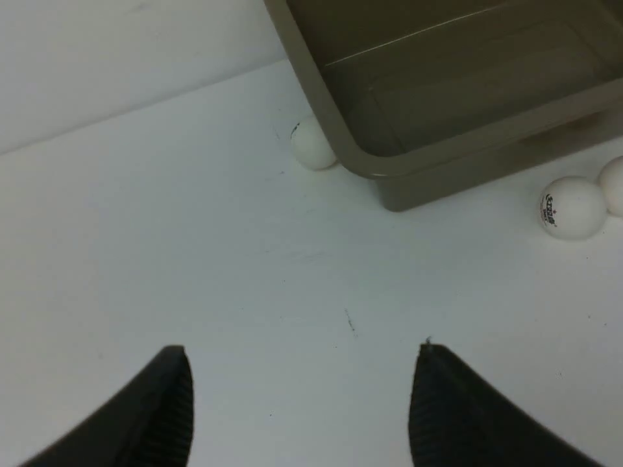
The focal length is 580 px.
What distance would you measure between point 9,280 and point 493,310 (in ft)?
1.14

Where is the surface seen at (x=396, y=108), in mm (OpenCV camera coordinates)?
(68, -101, 477)

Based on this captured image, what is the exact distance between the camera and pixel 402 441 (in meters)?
0.34

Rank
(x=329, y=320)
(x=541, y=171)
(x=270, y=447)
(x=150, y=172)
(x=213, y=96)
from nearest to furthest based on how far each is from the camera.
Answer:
(x=270, y=447) < (x=329, y=320) < (x=541, y=171) < (x=150, y=172) < (x=213, y=96)

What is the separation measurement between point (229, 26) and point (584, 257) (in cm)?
32.5

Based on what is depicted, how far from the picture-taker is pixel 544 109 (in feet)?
1.11

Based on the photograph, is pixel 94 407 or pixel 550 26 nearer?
pixel 94 407

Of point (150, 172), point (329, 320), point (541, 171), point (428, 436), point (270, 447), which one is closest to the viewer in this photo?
point (428, 436)

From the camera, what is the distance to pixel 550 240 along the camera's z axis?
15.76 inches

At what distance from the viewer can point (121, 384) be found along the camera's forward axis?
0.38m

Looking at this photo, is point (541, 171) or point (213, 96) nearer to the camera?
point (541, 171)

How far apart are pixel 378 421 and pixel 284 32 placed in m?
0.26

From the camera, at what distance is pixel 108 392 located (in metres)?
0.38

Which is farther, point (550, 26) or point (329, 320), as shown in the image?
point (550, 26)

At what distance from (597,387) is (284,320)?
7.48 inches

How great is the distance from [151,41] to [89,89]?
0.224ft

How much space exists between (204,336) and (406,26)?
31.6 cm

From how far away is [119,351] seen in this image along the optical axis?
1.282ft

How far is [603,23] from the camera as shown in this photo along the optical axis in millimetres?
503

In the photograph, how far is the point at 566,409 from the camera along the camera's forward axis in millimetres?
340

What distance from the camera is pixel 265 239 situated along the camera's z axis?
0.43 metres

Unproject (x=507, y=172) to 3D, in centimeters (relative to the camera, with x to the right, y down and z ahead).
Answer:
(13.9, -4.3, 42.2)

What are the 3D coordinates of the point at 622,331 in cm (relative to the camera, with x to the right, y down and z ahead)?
(18.7, 5.9, 36.1)
